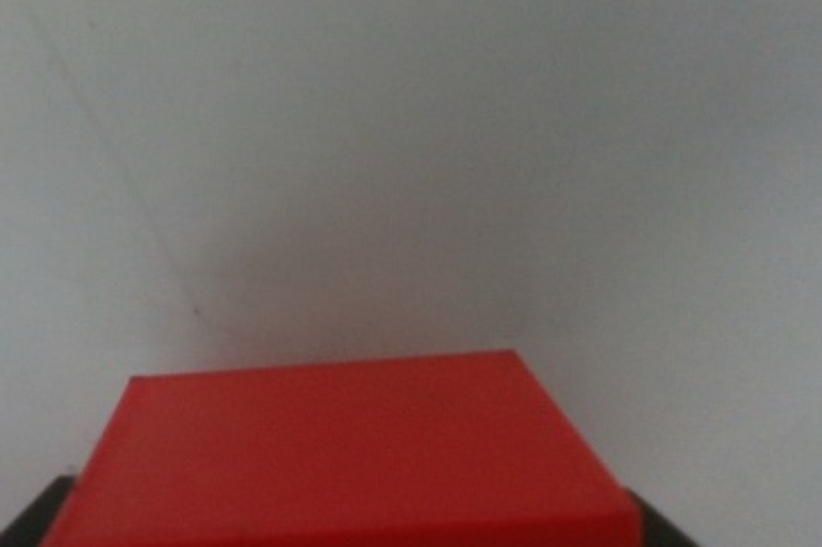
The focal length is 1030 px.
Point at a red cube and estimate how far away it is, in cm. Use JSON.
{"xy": [347, 539], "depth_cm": 8.5}
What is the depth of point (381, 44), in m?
0.134
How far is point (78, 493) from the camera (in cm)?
10.0
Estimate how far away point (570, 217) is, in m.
0.138
